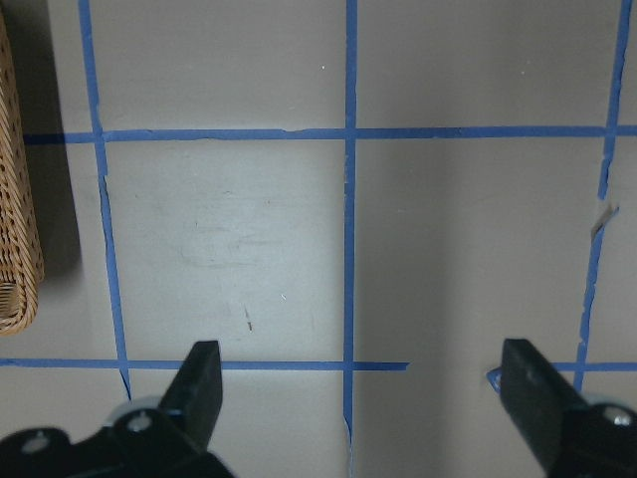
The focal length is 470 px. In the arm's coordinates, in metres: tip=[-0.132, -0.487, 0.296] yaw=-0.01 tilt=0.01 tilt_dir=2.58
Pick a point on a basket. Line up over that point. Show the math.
Basket: pixel (21, 253)
Where the gripper would land: (348, 215)
Error right in the picture: about -0.283 m
Error up in the picture: about -0.020 m
Picture right, in the arm's axes = (cos(yaw), sin(yaw)) = (cos(-0.01), sin(-0.01)) = (1.000, -0.010)
Picture up, in the arm's axes = (-sin(yaw), cos(yaw)) = (0.010, 1.000)
Move = error right * picture right + error up * picture up = -0.283 * (1.000, -0.010) + (-0.020) * (0.010, 1.000) = (-0.283, -0.017) m
Target = tip + move = (-0.132, -0.487) + (-0.283, -0.017) = (-0.415, -0.504) m
Distance to move = sqrt((-0.283)^2 + (-0.017)^2) = 0.284 m
Already lined up (within 0.02 m)? 0.284 >= 0.02, so no
